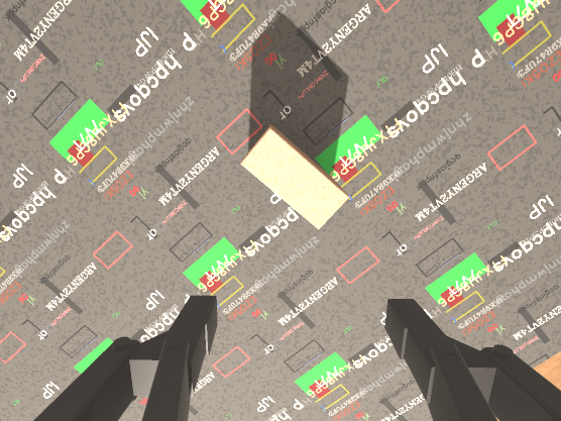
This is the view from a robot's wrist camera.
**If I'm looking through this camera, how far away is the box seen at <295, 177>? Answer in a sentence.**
Looking through the camera, the box seen at <295, 177> is about 229 mm away.

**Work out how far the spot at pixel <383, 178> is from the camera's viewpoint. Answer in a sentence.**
The spot at pixel <383, 178> lies at roughly 303 mm from the camera.

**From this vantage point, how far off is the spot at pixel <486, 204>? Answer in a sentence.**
The spot at pixel <486, 204> is at a depth of 311 mm.

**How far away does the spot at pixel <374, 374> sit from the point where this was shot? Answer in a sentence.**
Along the camera's viewing axis, the spot at pixel <374, 374> is 355 mm out.

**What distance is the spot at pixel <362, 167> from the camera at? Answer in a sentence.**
The spot at pixel <362, 167> lies at roughly 301 mm from the camera.

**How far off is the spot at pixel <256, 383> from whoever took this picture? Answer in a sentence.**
The spot at pixel <256, 383> appears at a camera distance of 356 mm.

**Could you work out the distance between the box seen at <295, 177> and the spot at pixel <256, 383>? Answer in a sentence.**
The Euclidean distance from the box seen at <295, 177> to the spot at pixel <256, 383> measures 236 mm.

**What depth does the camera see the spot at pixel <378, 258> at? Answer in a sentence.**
By my estimate, the spot at pixel <378, 258> is 323 mm from the camera.

